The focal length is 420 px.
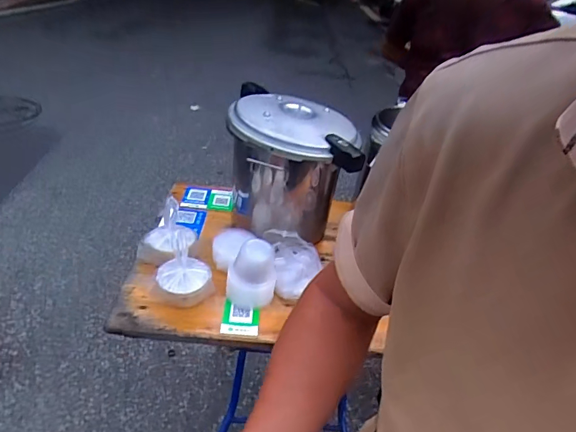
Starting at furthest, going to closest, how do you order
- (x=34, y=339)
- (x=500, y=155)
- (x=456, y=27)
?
(x=34, y=339), (x=456, y=27), (x=500, y=155)

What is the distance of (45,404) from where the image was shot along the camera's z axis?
1.490 meters

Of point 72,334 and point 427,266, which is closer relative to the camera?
point 427,266

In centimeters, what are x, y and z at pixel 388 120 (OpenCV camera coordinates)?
(27.9, -26.5, 116.7)

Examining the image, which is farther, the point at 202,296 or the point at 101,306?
the point at 101,306

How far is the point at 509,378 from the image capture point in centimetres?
23.5

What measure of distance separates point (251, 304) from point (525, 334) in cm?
78.5

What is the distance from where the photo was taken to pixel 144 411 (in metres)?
1.499

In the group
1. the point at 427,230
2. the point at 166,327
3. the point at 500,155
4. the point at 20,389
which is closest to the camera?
the point at 500,155

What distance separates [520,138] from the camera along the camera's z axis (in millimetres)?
221

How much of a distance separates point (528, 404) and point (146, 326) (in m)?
0.810

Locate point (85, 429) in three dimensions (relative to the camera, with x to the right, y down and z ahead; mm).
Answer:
(-690, 729, 1432)

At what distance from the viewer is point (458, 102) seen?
0.242m

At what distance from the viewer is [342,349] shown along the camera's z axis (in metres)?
0.460

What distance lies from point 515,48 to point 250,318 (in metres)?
0.816

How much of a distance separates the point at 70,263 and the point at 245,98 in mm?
1504

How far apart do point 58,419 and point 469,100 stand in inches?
66.82

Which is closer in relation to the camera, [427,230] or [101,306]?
[427,230]

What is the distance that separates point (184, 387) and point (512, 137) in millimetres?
1627

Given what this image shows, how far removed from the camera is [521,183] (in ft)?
0.734

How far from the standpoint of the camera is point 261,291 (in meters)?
0.949

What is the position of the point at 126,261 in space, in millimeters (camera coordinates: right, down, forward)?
(-813, 231, 2110)

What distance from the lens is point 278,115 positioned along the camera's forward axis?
1.072 meters
